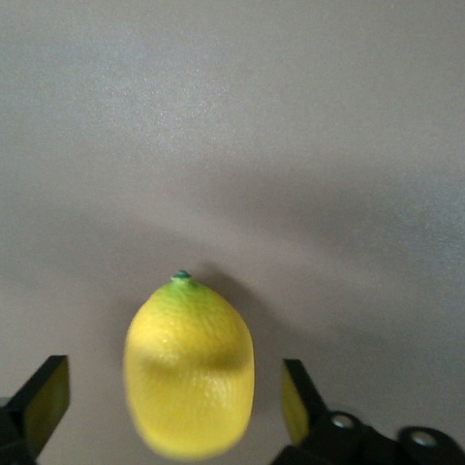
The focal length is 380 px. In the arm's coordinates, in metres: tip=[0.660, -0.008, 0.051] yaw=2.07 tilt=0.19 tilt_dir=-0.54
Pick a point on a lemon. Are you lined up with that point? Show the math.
Lemon: pixel (189, 368)
Going straight down, the gripper lands at: (176, 378)
Gap right in the image ~ 0.009 m
Gap up in the image ~ 0.013 m
Image right, in the arm's axes = (cos(yaw), sin(yaw)) = (cos(2.07), sin(2.07)) = (-0.479, 0.878)
Image up, in the arm's axes = (-sin(yaw), cos(yaw)) = (-0.878, -0.479)
Move = gap right * image right + gap up * image up = 0.009 * (-0.479, 0.878) + 0.013 * (-0.878, -0.479) = (-0.016, 0.002) m
New position = tip + move = (0.660, -0.008) + (-0.016, 0.002) = (0.644, -0.006) m
Distance to move = sqrt((-0.016)**2 + 0.002**2) = 0.016 m
Lined up (within 0.02 m)? 0.016 < 0.02, so yes
